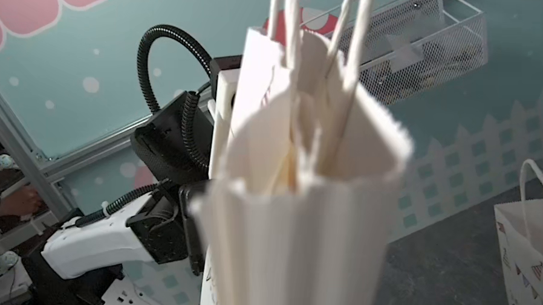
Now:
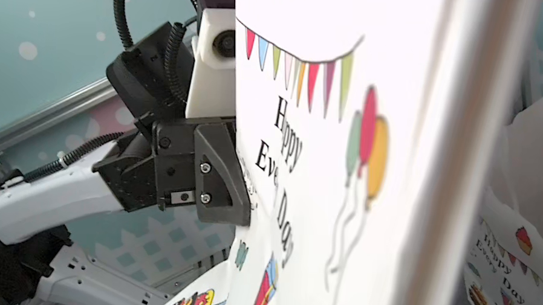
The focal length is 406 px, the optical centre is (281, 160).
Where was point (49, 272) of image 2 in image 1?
[100, 304]
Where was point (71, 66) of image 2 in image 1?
[129, 99]
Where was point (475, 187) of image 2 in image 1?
moved
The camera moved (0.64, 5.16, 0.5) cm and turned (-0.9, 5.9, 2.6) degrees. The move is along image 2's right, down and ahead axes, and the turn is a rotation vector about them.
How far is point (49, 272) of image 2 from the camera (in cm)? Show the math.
Match in image 1: (100, 304)
Lens distortion: small, but non-square pixels can throw off triangulation
Depth by eye ~ 50.0 cm
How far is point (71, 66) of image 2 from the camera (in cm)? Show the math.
Match in image 1: (129, 99)
Lens distortion: small, but non-square pixels can throw off triangulation
Depth by eye ~ 69.4 cm
